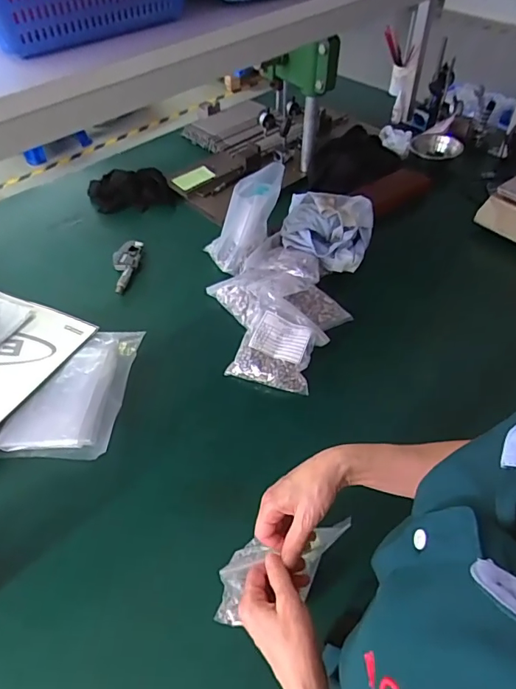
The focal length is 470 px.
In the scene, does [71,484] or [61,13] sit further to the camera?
[71,484]

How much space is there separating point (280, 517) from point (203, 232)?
77.8 centimetres

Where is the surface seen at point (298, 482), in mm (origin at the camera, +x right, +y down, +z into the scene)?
(40, 136, 461)

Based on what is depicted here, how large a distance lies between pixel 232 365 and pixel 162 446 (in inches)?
7.05

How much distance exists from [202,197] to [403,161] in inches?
20.40

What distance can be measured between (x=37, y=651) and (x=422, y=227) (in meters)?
1.042

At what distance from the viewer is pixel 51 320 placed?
0.865m

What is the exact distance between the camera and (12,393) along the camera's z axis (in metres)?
0.761

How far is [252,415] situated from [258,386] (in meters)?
0.053

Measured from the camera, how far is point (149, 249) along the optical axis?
1.055 meters

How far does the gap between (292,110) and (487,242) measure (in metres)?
0.610

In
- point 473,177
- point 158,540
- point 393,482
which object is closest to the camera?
point 393,482

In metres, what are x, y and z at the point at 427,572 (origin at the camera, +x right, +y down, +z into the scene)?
(0.088, 0.118, 0.243)

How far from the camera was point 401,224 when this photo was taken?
43.20 inches

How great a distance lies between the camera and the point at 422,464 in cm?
45.6

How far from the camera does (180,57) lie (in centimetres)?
48.6

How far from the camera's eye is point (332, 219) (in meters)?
0.912

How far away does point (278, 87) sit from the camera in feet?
3.762

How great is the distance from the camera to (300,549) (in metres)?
0.453

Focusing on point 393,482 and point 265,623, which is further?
point 393,482

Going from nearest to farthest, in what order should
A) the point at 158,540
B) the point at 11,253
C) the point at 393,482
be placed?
1. the point at 393,482
2. the point at 158,540
3. the point at 11,253

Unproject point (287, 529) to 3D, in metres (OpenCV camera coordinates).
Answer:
(0.030, 0.189, 0.478)

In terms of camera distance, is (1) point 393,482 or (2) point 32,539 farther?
(2) point 32,539
